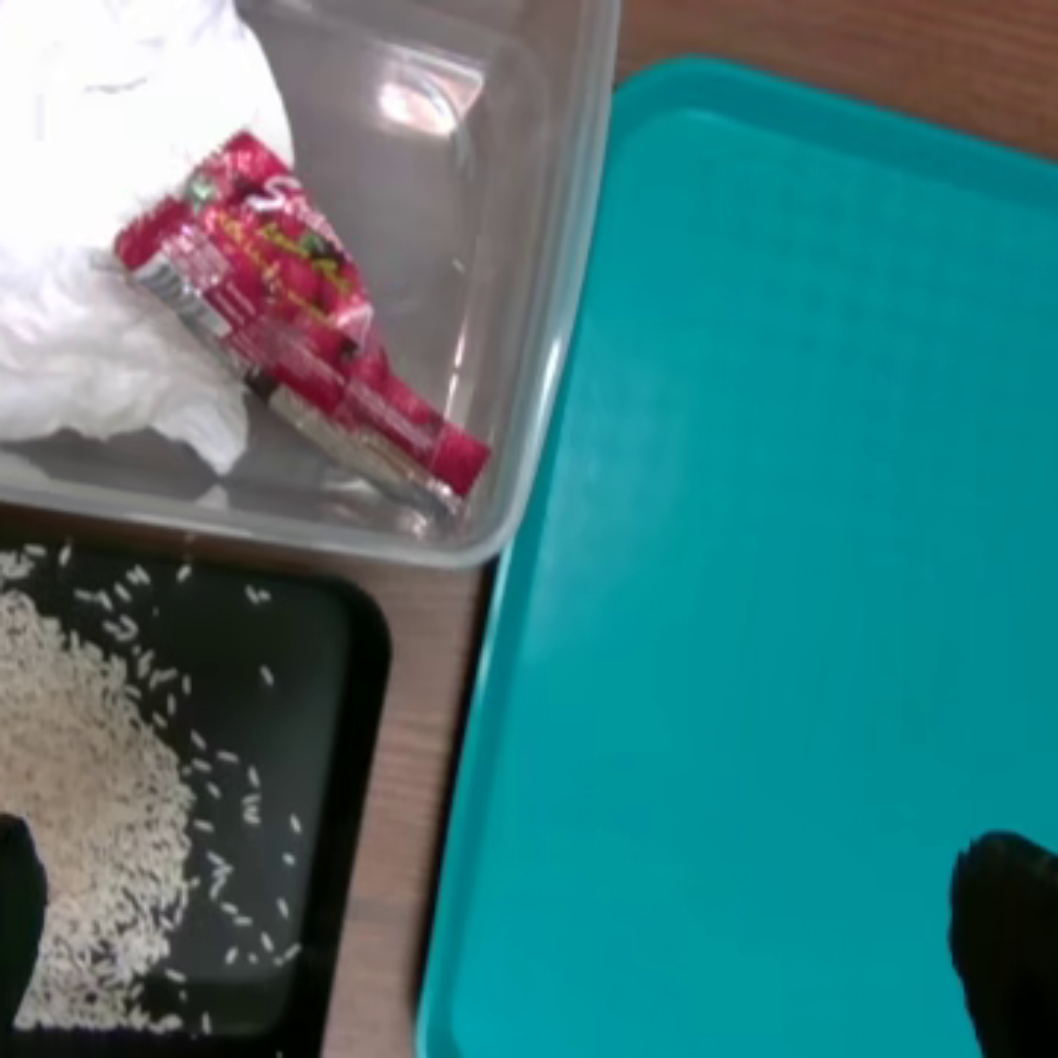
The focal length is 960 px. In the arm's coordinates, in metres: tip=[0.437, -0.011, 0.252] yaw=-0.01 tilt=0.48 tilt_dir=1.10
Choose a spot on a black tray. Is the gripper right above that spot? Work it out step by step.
Black tray: pixel (295, 721)
Spot straight below the gripper: (337, 601)
Error right in the image ≈ -0.015 m
Error up in the image ≈ -0.043 m
Image right, in the arm's axes = (cos(yaw), sin(yaw)) = (cos(-0.01), sin(-0.01)) = (1.000, -0.010)
Image up, in the arm's axes = (-sin(yaw), cos(yaw)) = (0.010, 1.000)
Move = error right × image right + error up × image up = -0.015 × (1.000, -0.010) + (-0.043) × (0.010, 1.000) = (-0.015, -0.043) m
New position = tip + move = (0.437, -0.011) + (-0.015, -0.043) = (0.422, -0.054) m
Distance to move = √((-0.015)² + (-0.043)²) = 0.046 m
Lined up (within 0.02 m)? 0.046 ≥ 0.02, so no
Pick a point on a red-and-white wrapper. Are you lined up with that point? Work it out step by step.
Red-and-white wrapper: pixel (236, 251)
Spot straight below the gripper: (337, 601)
Error right in the image ≈ -0.034 m
Error up in the image ≈ 0.113 m
Image right, in the arm's axes = (cos(yaw), sin(yaw)) = (cos(-0.01), sin(-0.01)) = (1.000, -0.010)
Image up, in the arm's axes = (-sin(yaw), cos(yaw)) = (0.010, 1.000)
Move = error right × image right + error up × image up = -0.034 × (1.000, -0.010) + 0.113 × (0.010, 1.000) = (-0.033, 0.113) m
New position = tip + move = (0.437, -0.011) + (-0.033, 0.113) = (0.404, 0.102) m
Distance to move = √((-0.033)² + 0.113²) = 0.118 m
Lined up (within 0.02 m)? 0.118 ≥ 0.02, so no
